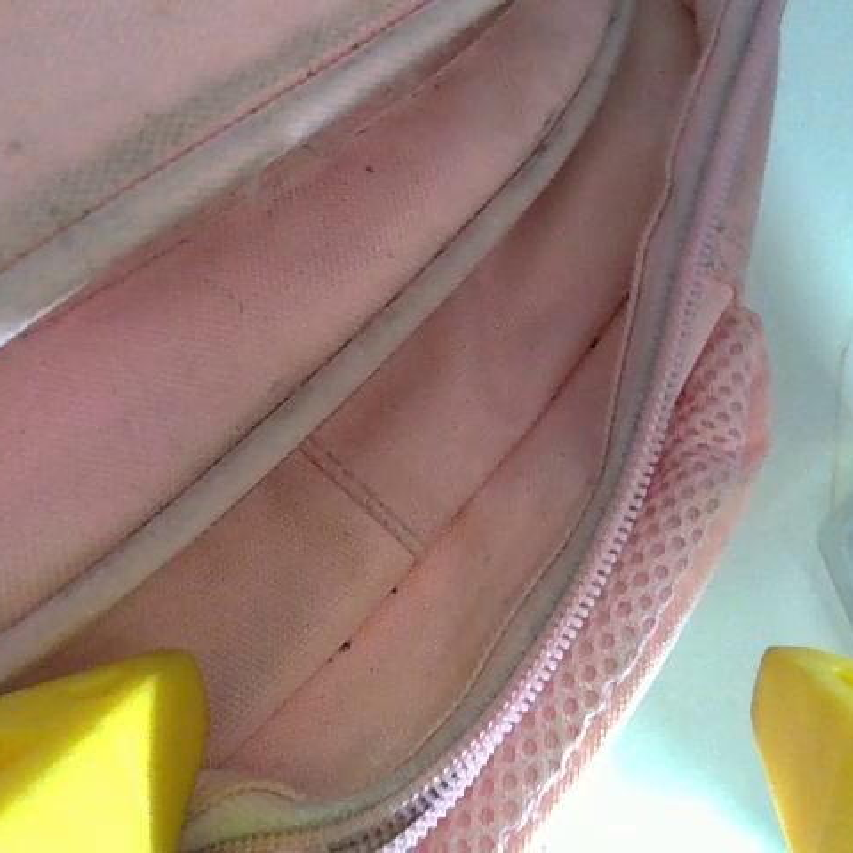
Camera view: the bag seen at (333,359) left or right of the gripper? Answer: From what I can see, left.
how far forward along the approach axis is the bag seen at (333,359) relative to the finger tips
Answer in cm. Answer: It's 3.2 cm.
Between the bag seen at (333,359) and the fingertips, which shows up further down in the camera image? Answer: In the camera image, the fingertips appear further down.
